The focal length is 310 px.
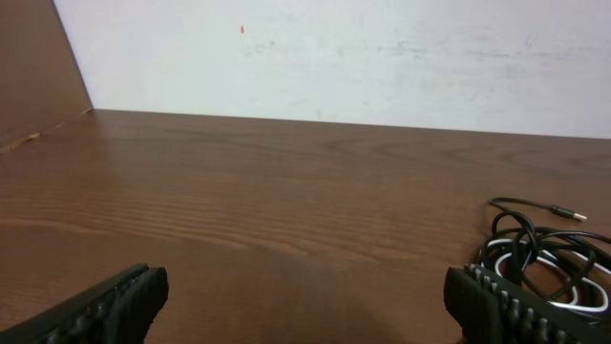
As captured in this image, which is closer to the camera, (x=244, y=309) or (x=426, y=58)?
(x=244, y=309)

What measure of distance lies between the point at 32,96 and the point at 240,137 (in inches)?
14.55

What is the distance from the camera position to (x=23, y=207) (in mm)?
380

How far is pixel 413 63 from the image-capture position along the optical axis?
0.53m

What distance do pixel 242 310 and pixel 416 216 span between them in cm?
22.6

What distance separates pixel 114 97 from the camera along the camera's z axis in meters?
0.65

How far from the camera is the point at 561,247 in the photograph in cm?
29.4

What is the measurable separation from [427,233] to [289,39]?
15.39 inches

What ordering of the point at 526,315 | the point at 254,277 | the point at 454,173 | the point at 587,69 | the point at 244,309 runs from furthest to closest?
the point at 587,69 > the point at 454,173 > the point at 254,277 > the point at 244,309 > the point at 526,315

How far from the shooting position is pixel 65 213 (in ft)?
1.22

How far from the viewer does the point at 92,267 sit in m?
0.30

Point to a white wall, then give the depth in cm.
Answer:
(382, 48), 52.6 cm

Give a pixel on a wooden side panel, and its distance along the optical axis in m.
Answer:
(33, 67), 0.535 m

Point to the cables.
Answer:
(549, 258)

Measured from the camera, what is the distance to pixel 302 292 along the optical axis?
28.2 centimetres

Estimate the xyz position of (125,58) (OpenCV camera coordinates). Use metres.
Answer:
(-0.355, -0.221, 0.597)

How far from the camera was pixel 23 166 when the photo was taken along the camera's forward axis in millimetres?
463

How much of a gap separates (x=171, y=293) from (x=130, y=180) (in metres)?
0.23

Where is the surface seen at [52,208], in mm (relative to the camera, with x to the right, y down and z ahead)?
(-315, 45, 379)

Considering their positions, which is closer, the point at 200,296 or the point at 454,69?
the point at 200,296
